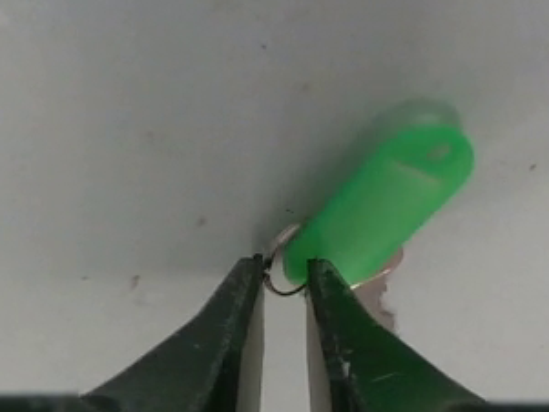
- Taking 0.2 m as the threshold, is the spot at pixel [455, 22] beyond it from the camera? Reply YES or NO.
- NO
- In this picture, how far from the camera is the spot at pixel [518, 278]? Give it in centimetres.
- 18.0 cm
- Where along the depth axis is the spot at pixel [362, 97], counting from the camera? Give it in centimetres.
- 13.0 cm
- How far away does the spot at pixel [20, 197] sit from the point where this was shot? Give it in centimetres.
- 13.0 cm
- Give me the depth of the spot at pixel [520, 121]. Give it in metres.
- 0.143 m
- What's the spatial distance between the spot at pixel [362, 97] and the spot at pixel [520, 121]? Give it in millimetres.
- 36 mm
